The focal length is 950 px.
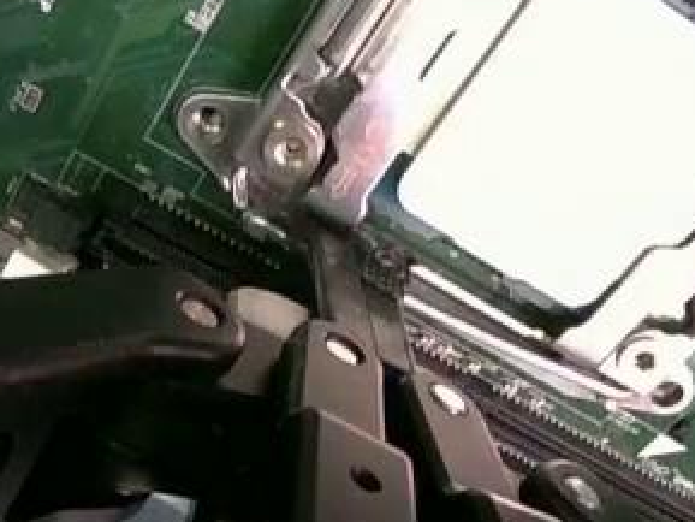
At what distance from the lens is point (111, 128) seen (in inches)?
5.83

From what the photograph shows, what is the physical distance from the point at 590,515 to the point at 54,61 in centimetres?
9.9

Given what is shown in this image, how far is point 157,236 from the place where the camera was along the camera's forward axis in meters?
0.15

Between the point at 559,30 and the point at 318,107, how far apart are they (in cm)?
3.5

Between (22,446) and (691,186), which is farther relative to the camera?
(691,186)

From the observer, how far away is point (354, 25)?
0.445 ft

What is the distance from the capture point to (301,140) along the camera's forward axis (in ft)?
0.47

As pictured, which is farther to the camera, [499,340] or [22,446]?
[499,340]

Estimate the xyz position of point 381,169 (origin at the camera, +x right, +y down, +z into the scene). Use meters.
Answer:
(0.005, -0.013, 0.144)

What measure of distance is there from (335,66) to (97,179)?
1.69 inches

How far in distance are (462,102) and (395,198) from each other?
19 millimetres

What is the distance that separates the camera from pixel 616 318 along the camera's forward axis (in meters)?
0.16

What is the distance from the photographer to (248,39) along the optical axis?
0.14m

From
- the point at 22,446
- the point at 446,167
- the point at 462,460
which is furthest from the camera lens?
the point at 446,167

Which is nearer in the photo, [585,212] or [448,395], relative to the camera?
[448,395]

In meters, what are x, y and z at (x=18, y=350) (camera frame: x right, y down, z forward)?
(-0.031, 0.008, 0.086)

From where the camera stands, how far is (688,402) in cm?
17.6

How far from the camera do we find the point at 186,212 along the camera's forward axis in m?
0.16

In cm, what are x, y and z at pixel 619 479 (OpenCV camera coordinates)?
(5.0, 4.0, 17.6)

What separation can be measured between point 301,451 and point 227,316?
25mm

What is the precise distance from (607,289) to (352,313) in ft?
0.16

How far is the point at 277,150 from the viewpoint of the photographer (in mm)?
144

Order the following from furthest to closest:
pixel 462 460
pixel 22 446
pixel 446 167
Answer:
pixel 446 167 → pixel 462 460 → pixel 22 446
